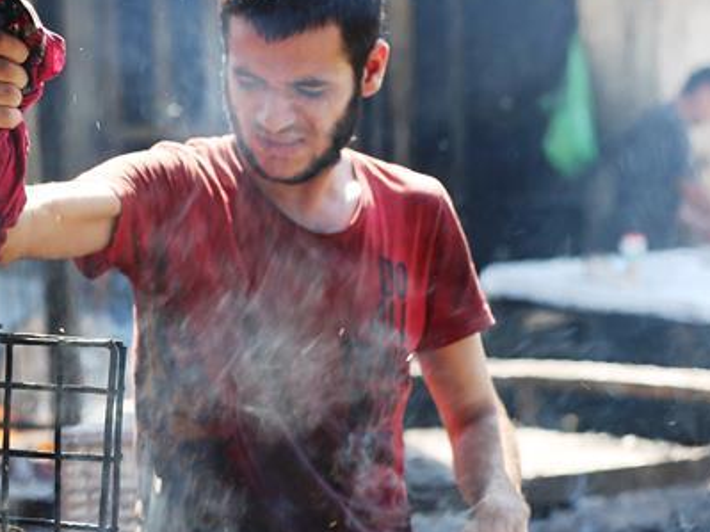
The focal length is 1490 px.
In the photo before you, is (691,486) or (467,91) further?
(467,91)

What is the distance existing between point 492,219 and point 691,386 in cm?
566

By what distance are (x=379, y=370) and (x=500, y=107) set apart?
9.16 metres

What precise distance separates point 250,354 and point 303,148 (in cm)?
55

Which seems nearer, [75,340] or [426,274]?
[75,340]

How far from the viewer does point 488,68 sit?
42.2 ft

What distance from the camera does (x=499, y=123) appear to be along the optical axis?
12.9 m

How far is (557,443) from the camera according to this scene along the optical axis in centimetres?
784

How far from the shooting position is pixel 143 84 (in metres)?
10.7

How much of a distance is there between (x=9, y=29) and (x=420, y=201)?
63.6 inches

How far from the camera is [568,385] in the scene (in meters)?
7.46

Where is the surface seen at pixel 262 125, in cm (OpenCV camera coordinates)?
(-24, -36, 383)

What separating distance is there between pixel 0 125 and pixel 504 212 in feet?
33.6

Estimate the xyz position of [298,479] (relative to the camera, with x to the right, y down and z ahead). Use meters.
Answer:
(-0.14, 0.54, 3.80)

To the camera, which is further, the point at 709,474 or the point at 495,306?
the point at 495,306

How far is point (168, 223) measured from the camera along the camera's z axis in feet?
12.4

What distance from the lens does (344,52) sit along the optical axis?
3.83 m

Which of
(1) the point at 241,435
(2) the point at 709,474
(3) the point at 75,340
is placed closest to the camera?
(3) the point at 75,340

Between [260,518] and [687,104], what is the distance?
9469mm

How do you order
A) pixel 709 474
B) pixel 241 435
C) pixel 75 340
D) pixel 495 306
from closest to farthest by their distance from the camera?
pixel 75 340
pixel 241 435
pixel 709 474
pixel 495 306

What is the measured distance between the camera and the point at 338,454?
387 centimetres

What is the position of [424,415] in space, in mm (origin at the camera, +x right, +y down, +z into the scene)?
(383, 830, 8349)

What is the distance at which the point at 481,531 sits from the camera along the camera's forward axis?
3588 mm
